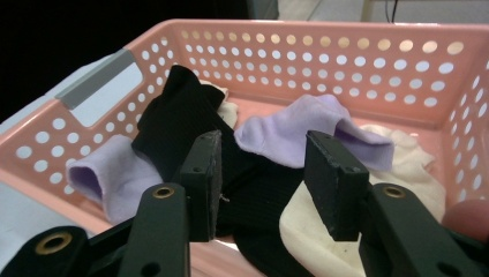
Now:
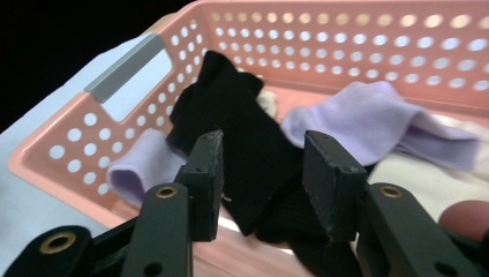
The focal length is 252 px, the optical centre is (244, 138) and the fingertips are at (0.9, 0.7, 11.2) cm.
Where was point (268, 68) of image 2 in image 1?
[232, 82]
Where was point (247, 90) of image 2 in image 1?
[206, 100]
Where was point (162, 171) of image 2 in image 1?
[123, 172]
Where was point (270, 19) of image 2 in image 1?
[232, 38]
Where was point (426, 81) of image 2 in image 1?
[366, 95]
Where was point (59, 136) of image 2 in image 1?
[27, 138]
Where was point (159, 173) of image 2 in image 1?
[121, 174]
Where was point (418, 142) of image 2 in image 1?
[351, 147]
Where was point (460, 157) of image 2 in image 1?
[381, 159]
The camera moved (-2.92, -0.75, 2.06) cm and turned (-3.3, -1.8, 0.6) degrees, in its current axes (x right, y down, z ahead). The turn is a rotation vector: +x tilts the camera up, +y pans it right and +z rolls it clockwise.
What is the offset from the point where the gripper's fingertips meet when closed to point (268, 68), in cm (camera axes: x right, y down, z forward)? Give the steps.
In image 1: (232, 82)
Lens distortion: small
Corrected for the turn = (232, 82) rotated by (3.3, 1.8, -0.6) degrees = (239, 67)
Shift in x = 239 - 268 = -29 px
Pixels from centre = 239 - 244 = -5 px
Depth = (focal length · move right - pixels from centre · move ahead) / shift = (252 · (-2.92) - (-5) · 2.06) / (-29) = (-735.84 - (-10.3)) / (-29) = -725.54 / (-29) = 25.0 cm
Right of the camera = (x - centre x) · depth / focal length = (268 - 244) · 25.0 / 252 = 2.4 cm
Down from the camera = (y - centre y) · depth / focal length = (68 - 138) · 25.0 / 252 = -6.9 cm
From the fingertips = (right, down, depth) - fingertips = (2.4, -6.9, 25.0) - (0.9, 0.7, 11.2) = (1.5, -7.6, 13.8) cm
Between the fingers? no
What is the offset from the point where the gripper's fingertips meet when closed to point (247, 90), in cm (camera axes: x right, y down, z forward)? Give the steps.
In image 1: (206, 100)
Lens distortion: small
Corrected for the turn = (206, 100) rotated by (3.3, 1.8, -0.6) degrees = (213, 86)
Shift in x = 213 - 247 = -34 px
Pixels from centre = 213 - 244 = -31 px
Depth = (focal length · move right - pixels from centre · move ahead) / shift = (252 · (-2.92) - (-31) · 2.06) / (-34) = (-735.84 - (-63.86)) / (-34) = -671.98 / (-34) = 19.8 cm
Right of the camera = (x - centre x) · depth / focal length = (247 - 244) · 19.8 / 252 = 0.2 cm
Down from the camera = (y - centre y) · depth / focal length = (90 - 138) · 19.8 / 252 = -3.8 cm
From the fingertips = (right, down, depth) - fingertips = (0.2, -3.8, 19.8) - (0.9, 0.7, 11.2) = (-0.7, -4.5, 8.6) cm
Between the fingers? no
